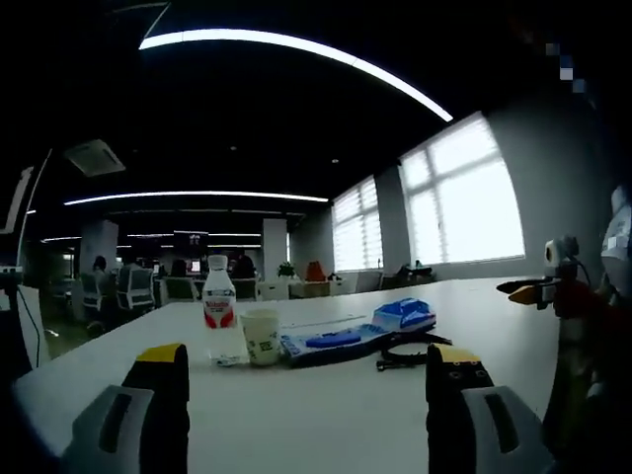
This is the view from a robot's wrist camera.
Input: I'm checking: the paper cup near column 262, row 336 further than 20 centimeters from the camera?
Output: yes
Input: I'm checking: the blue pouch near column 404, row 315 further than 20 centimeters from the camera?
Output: yes
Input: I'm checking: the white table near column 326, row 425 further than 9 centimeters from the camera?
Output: yes
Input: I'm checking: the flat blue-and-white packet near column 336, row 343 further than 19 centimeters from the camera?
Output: yes
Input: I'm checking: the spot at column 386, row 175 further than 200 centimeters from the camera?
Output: yes
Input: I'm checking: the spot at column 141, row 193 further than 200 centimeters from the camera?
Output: yes
